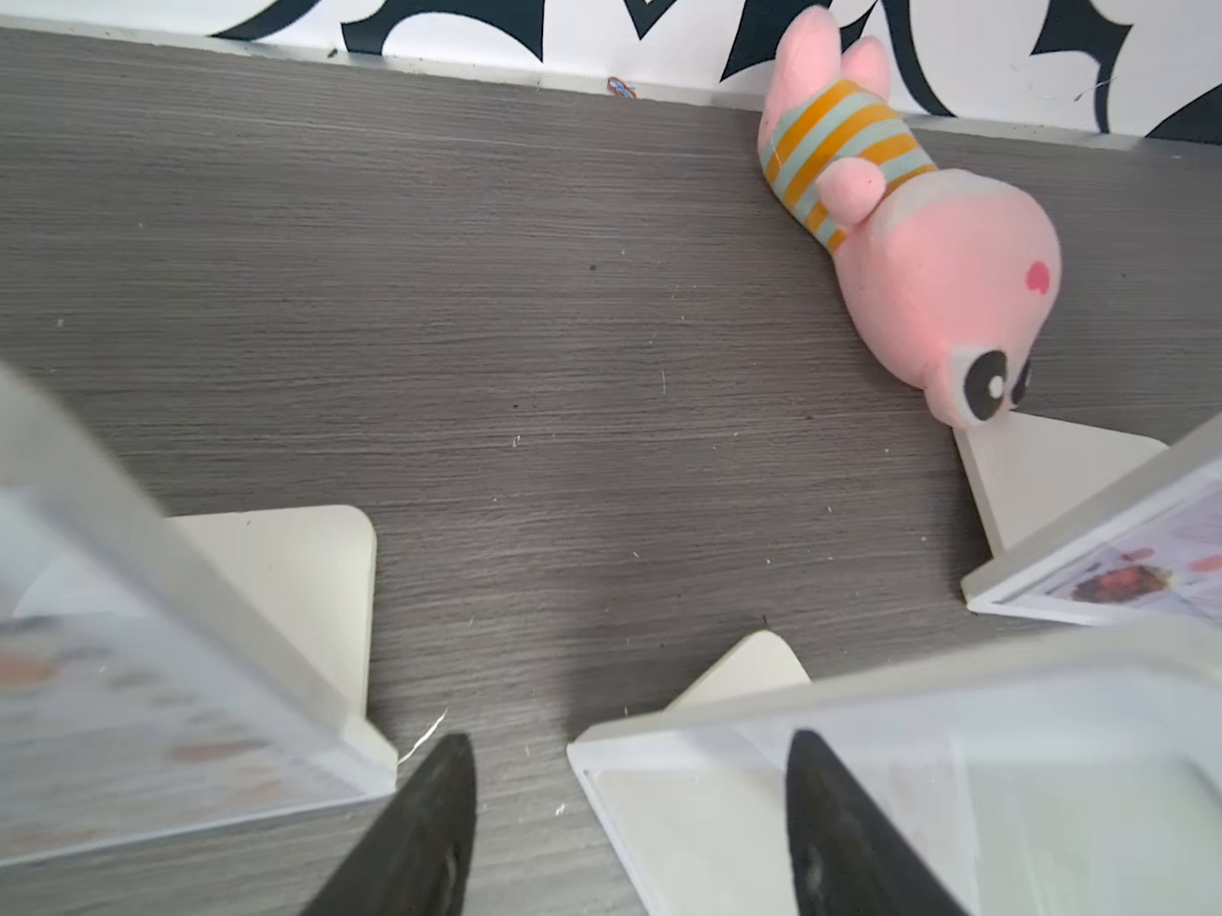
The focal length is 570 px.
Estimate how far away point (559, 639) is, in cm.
24.3
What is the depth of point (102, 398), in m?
0.241
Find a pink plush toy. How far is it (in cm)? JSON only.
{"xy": [945, 248], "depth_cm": 25.6}
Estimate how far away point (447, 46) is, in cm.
35.5
